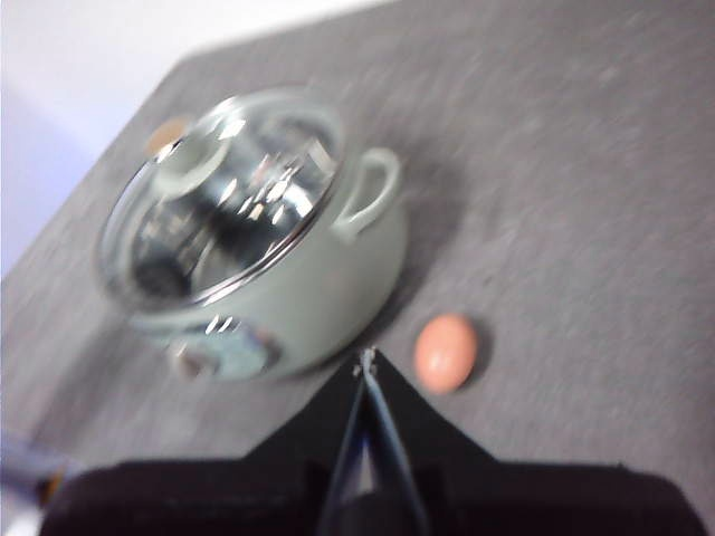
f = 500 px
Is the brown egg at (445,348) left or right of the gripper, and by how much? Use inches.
2.2 in to the right
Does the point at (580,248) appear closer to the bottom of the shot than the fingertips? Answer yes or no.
no
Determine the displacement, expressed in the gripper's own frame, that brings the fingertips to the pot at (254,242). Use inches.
4.7 in to the left / 3.9 in down / 15.7 in forward
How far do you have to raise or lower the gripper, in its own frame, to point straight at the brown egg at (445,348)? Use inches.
4.4 in down
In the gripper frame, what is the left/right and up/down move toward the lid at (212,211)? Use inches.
6.2 in to the left / 2.5 in down
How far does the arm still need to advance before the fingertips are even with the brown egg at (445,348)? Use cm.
19.8 cm
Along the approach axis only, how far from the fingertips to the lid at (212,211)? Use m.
0.394 m
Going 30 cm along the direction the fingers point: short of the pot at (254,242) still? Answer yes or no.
yes
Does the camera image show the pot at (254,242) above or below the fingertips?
above
